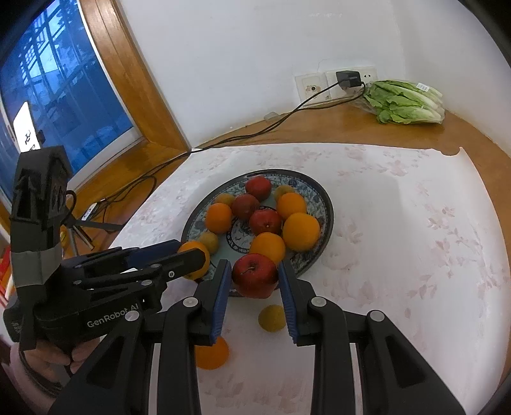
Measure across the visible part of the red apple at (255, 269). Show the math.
Physical size ≈ 2.8 cm
Edge pixels: (255, 253), (255, 298)
Apparent size = 298 − 253 = 45 px
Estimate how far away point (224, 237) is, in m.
0.228
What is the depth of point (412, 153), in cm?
22.4
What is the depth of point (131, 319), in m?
0.061
